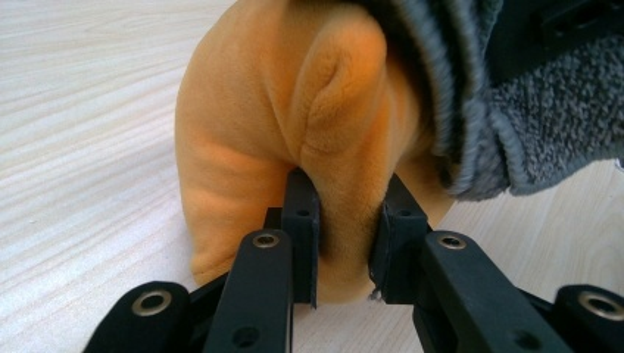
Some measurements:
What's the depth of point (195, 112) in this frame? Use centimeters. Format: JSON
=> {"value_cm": 9.5}
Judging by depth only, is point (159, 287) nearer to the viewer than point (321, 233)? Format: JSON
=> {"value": true}
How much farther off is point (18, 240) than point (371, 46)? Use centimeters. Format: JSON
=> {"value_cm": 5.6}
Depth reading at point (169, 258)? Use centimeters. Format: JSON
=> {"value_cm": 14.4}
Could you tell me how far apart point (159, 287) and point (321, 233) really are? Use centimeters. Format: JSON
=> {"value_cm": 4.3}
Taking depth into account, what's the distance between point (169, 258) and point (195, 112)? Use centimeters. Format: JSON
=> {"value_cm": 8.0}
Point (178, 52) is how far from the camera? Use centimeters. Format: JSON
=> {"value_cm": 24.4}
